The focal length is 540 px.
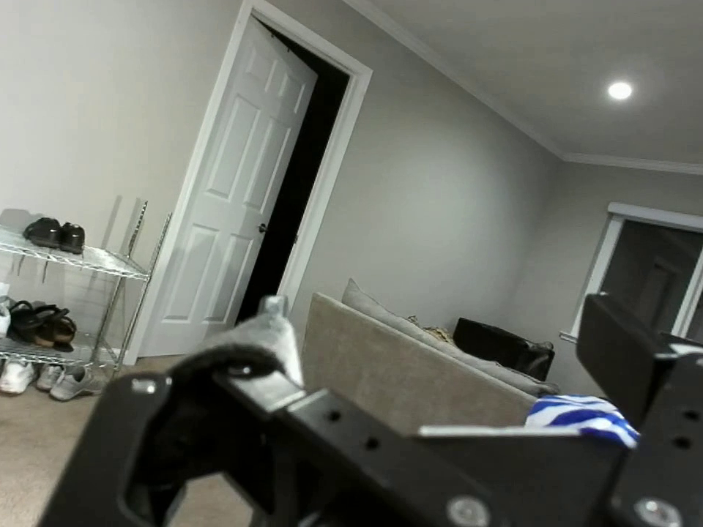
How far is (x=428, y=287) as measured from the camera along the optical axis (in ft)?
13.661

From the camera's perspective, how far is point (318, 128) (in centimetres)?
347.3

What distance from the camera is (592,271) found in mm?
4486

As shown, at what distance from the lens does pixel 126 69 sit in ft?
8.222

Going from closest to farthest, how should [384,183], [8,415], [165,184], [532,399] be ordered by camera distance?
[532,399], [8,415], [165,184], [384,183]

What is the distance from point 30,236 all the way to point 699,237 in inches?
175.83

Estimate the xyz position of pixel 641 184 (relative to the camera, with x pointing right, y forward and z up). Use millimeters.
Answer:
(2333, 4394, 641)

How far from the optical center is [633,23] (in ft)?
8.493

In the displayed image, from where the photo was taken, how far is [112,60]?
8.062ft

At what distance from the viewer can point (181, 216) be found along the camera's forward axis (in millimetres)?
2931

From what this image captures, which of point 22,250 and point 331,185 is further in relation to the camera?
point 331,185

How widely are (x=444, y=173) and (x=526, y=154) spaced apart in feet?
3.263

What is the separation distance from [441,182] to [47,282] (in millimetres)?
2669

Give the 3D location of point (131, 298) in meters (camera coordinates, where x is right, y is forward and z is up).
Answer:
(-1.205, 2.912, -0.195)

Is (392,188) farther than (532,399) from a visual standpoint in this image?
Yes

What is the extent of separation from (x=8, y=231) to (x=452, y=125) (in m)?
2.911

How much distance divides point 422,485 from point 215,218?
127.29 inches

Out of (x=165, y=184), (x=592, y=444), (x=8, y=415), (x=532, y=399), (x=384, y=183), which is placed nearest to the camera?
(x=592, y=444)

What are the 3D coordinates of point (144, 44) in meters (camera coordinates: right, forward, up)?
(-0.983, 2.529, 1.042)

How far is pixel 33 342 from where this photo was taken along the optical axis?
253.9 cm

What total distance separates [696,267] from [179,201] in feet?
12.405

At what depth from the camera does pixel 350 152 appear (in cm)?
344.1
